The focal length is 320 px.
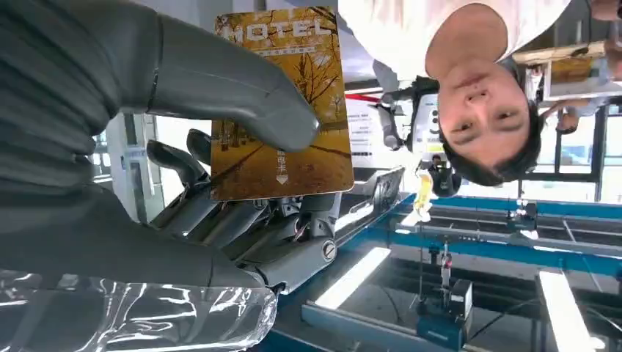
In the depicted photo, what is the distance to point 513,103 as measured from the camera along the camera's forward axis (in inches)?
20.72

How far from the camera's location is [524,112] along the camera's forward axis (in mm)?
529

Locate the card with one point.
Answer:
(323, 160)
